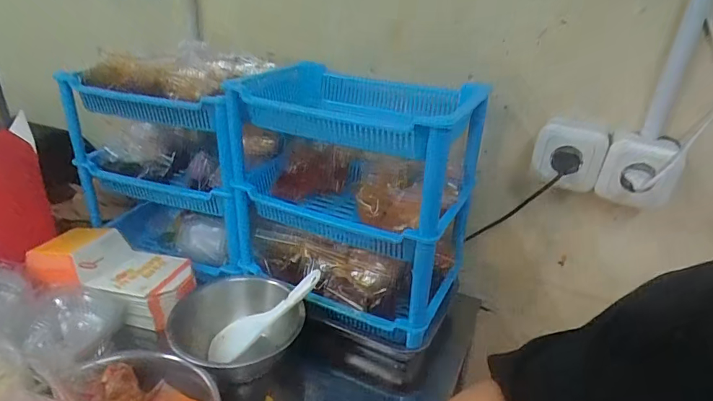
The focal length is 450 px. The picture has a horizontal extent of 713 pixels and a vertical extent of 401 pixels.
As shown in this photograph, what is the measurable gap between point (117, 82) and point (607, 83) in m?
0.65

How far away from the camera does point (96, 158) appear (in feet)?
2.32

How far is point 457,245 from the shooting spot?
0.68m

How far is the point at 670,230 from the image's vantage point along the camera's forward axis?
1.850 feet

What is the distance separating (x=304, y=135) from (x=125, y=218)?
1.567 feet

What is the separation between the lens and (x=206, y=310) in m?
0.63

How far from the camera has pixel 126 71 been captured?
645mm

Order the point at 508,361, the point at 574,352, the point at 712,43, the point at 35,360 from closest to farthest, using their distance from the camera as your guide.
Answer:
the point at 574,352 → the point at 508,361 → the point at 712,43 → the point at 35,360

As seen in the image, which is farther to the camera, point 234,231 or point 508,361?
point 234,231

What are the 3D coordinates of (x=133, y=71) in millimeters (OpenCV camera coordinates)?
(-319, -186, 648)

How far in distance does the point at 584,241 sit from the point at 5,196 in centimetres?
82.1

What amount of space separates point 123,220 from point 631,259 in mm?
833

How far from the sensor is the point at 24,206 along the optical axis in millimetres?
662

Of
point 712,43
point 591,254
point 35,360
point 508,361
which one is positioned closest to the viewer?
point 508,361

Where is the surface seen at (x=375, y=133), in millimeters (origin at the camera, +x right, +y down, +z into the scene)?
(20, -72, 485)

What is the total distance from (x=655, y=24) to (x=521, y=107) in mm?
159

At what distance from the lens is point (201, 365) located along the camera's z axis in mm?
515

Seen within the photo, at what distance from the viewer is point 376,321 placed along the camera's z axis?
604 millimetres

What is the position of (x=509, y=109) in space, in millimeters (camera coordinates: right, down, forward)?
(195, -116, 579)

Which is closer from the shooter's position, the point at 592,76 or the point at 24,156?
the point at 592,76

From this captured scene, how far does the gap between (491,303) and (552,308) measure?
0.09 meters

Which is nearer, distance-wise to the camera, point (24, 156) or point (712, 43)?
point (712, 43)

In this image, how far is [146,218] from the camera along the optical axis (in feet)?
2.73
